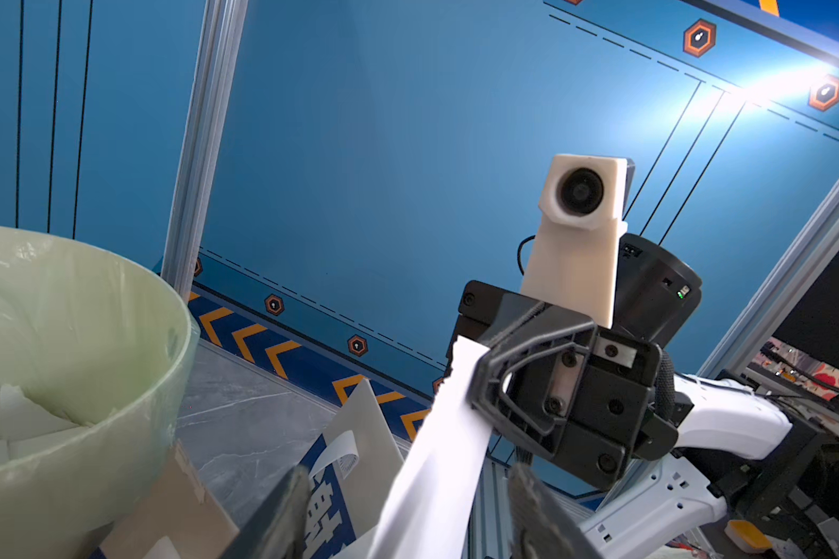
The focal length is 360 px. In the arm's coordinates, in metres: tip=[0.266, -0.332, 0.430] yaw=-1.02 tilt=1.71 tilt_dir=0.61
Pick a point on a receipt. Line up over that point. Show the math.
Receipt: pixel (437, 467)
Spot straight below the gripper: (391, 526)
Gap right in the image ≈ 0.012 m
Gap up in the image ≈ 0.017 m
Image right, in the arm's axes = (cos(yaw), sin(yaw)) = (cos(-1.02), sin(-1.02)) = (0.523, -0.852)
Image up, in the arm's axes = (-sin(yaw), cos(yaw)) = (0.852, 0.523)
Move = gap right · image right + gap up · image up = 0.012 · (0.523, -0.852) + 0.017 · (0.852, 0.523) = (0.021, -0.001) m
Goal = tip + move = (0.266, -0.332) + (0.021, -0.001) = (0.287, -0.333) m
Length of the move = √(0.021² + (-0.001)²) = 0.021 m
Lined up before moving (within 0.02 m)? 0.021 ≥ 0.02, so no
